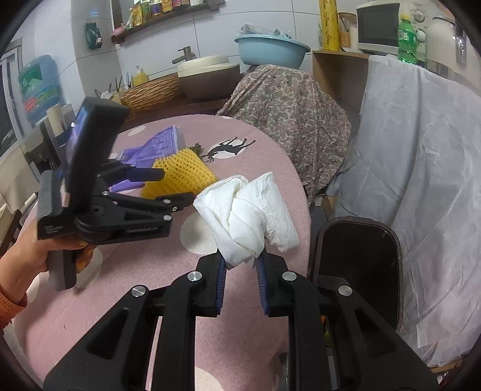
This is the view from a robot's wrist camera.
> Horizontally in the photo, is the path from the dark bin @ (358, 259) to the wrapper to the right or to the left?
Left.
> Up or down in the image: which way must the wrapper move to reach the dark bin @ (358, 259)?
Down.
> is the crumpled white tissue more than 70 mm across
No.
